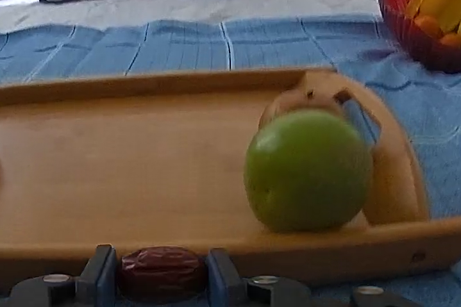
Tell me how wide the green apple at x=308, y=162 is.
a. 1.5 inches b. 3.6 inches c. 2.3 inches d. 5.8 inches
c

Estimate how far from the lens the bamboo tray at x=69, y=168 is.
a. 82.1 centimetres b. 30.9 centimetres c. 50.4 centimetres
b

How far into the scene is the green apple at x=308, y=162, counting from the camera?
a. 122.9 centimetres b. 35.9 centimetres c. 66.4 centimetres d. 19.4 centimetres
d

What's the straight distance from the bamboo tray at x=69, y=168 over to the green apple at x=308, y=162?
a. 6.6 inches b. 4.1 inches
a

